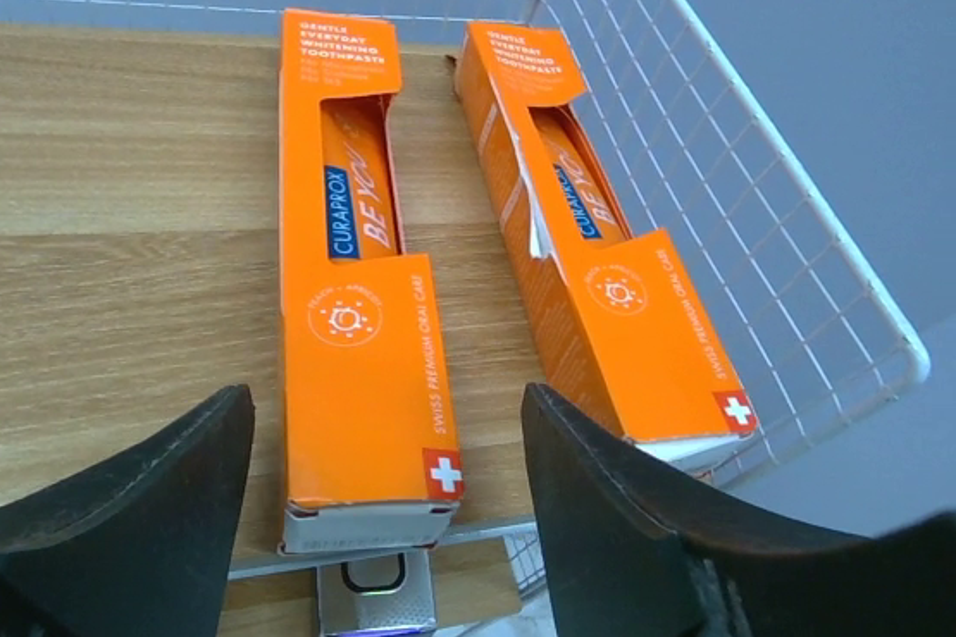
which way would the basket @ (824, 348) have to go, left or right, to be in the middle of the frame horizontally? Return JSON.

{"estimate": "left"}

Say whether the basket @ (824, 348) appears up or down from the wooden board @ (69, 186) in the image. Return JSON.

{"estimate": "down"}

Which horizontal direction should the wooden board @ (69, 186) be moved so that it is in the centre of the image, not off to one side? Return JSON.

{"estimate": "right"}

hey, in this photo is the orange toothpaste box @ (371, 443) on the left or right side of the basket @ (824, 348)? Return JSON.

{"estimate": "left"}

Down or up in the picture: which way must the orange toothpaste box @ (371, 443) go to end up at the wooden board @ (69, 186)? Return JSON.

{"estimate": "up"}

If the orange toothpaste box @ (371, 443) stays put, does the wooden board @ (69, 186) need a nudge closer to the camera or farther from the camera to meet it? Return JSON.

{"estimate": "closer"}

